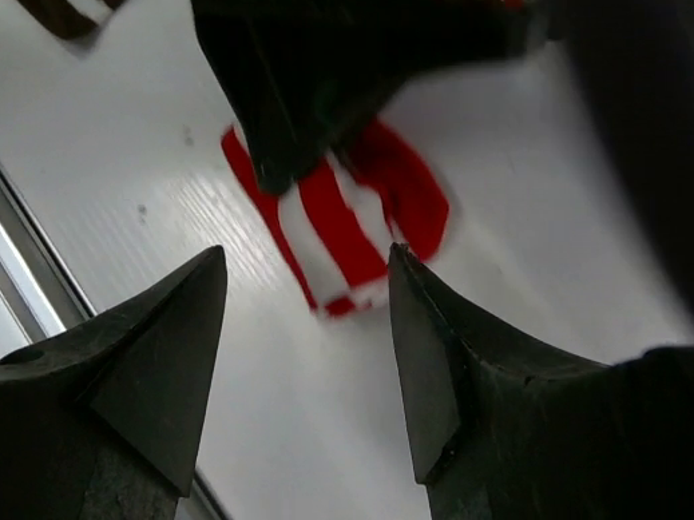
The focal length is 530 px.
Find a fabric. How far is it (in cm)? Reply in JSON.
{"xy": [337, 219], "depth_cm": 18.9}
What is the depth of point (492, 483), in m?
0.063
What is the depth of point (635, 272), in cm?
21.2
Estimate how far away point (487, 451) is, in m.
0.058
